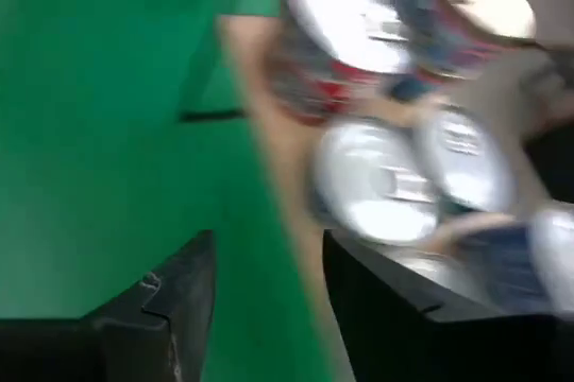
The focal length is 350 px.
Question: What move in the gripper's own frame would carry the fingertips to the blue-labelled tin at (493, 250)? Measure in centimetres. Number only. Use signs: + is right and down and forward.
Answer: (14.0, 5.3, 8.6)

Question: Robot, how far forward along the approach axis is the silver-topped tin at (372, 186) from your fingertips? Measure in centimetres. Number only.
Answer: 9.2

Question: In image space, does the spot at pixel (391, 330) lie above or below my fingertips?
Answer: below

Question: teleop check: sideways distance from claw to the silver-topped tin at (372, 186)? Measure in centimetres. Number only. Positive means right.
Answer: 6.3

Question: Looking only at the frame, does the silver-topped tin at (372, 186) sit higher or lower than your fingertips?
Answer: higher

